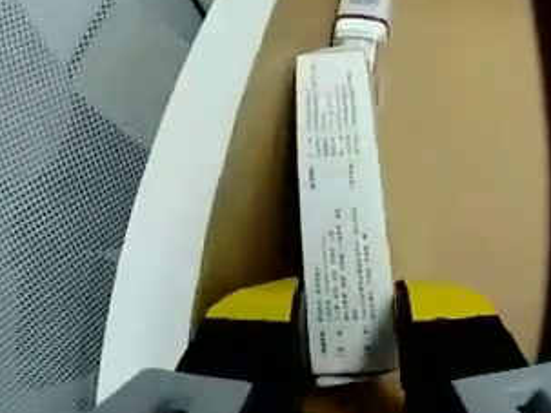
> Identify the one closer to the camera: the point at x=526, y=231 or the point at x=320, y=204.
A. the point at x=320, y=204
B. the point at x=526, y=231
A
> Identify the one closer to the camera: the point at x=210, y=177 or the point at x=373, y=159.
A. the point at x=210, y=177
B. the point at x=373, y=159
B
> Identify the one closer to the camera: the point at x=382, y=126 or the point at x=359, y=277.
A. the point at x=359, y=277
B. the point at x=382, y=126
A
> What is the Euclidean distance between the point at x=373, y=159 and the point at x=526, y=231?
A. 9.5 centimeters
B. 25.6 centimeters
C. 15.6 centimeters
A
> Estimate depth: the point at x=502, y=150.
A. 16.5 centimeters
B. 11.0 centimeters
C. 25.0 centimeters
A
> How much is the distance from the point at x=320, y=204 to the point at x=382, y=126?
A. 1.8 centimeters
B. 8.6 centimeters
C. 4.0 centimeters
D. 18.6 centimeters
B
